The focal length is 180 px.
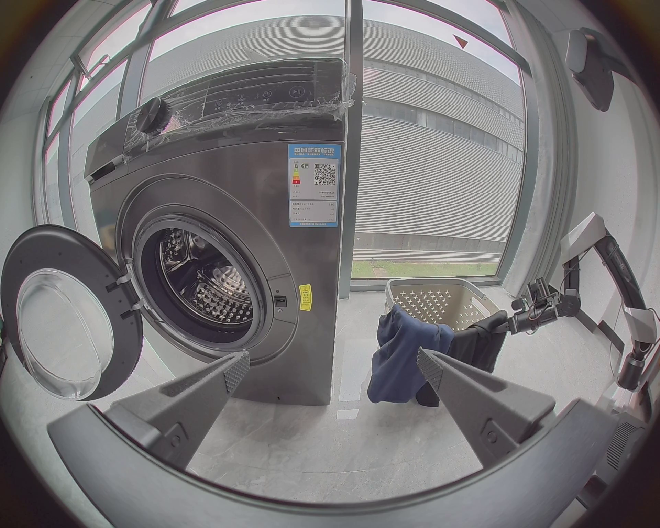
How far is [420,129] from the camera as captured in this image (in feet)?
2.658

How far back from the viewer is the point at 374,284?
3.770ft

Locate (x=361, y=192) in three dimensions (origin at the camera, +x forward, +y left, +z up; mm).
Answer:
(970, -181, 404)

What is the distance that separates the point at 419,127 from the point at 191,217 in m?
1.172

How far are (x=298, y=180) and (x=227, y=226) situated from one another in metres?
0.132

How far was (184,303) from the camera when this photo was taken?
1.337 feet

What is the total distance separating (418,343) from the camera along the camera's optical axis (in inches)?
15.18

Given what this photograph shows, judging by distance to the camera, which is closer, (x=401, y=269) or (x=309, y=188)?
(x=309, y=188)

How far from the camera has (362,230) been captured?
42.08 inches

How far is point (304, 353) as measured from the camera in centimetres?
36.4

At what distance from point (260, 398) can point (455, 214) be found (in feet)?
4.766

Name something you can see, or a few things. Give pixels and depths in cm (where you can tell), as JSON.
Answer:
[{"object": "drum", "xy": [199, 289]}, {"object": "washing machine", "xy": [227, 226], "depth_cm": 25.2}]

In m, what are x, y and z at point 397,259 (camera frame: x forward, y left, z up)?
(1.171, -0.457, 0.026)

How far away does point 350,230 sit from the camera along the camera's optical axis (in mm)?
908

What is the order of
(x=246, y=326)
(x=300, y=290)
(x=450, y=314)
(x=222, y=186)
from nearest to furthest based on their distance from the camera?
(x=222, y=186)
(x=300, y=290)
(x=246, y=326)
(x=450, y=314)

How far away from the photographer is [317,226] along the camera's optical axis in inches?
9.67

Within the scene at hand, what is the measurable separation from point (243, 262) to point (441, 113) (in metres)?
1.299

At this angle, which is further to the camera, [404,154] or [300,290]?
[404,154]
